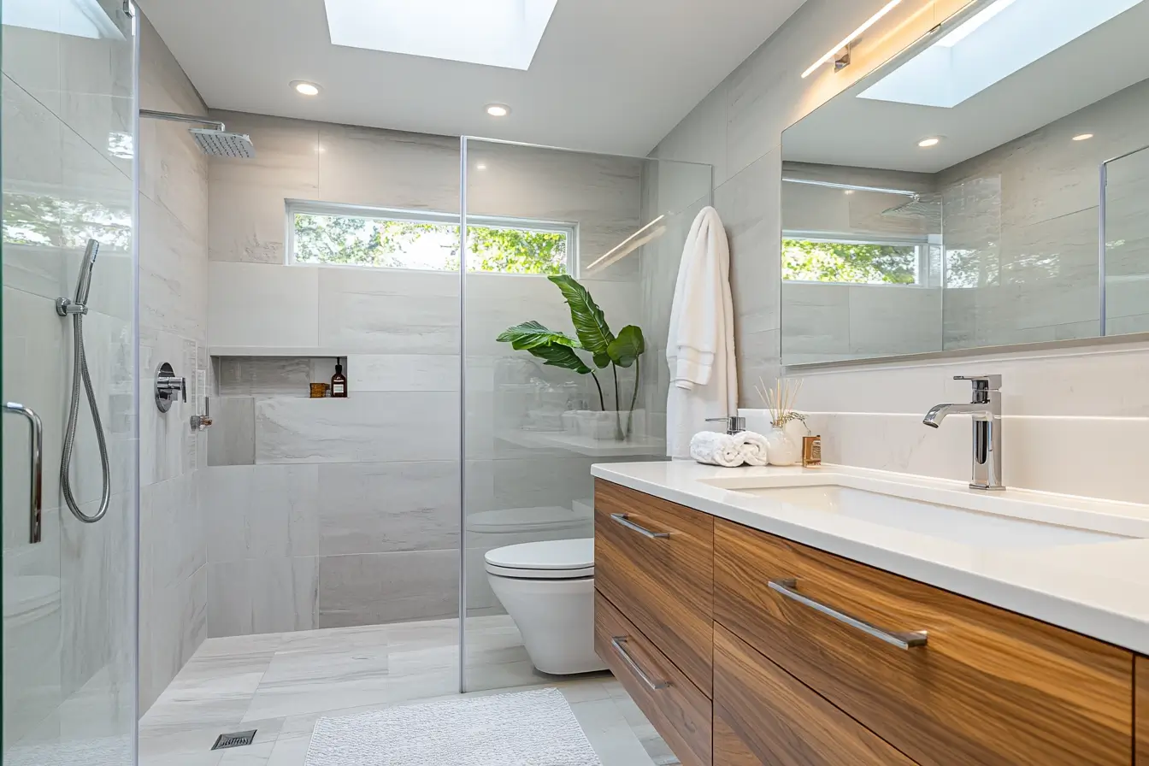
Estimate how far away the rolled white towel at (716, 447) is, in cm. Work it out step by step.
Edge pixels: (689, 445), (743, 452)
Real span ≈ 15.6 cm
Span in the image = √((743 - 689)² + (452 - 445)²) = 54 px
Focal length ≈ 680 px
Depth = focal length × real span / span in the image = 680 × 15.6 / 54 = 196.4 cm
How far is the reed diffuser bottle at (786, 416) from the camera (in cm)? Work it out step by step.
Edge pixels: (777, 378), (792, 465)
Real span ≈ 25.7 cm
Span in the image = √((792 - 777)² + (465 - 378)²) = 88 px
Depth = focal length × real span / span in the image = 680 × 25.7 / 88 = 198.6 cm
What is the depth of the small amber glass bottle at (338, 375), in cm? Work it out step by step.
Edge pixels: (338, 357), (340, 397)
Real span ≈ 18.8 cm
Span in the image = √((340 - 338)² + (397 - 357)²) = 40 px
Depth = focal length × real span / span in the image = 680 × 18.8 / 40 = 319.6 cm
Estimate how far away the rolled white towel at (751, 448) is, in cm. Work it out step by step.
Edge pixels: (733, 441), (768, 441)
Real span ≈ 9.9 cm
Span in the image = 768 - 733 = 35 px
Depth = focal length × real span / span in the image = 680 × 9.9 / 35 = 192.3 cm
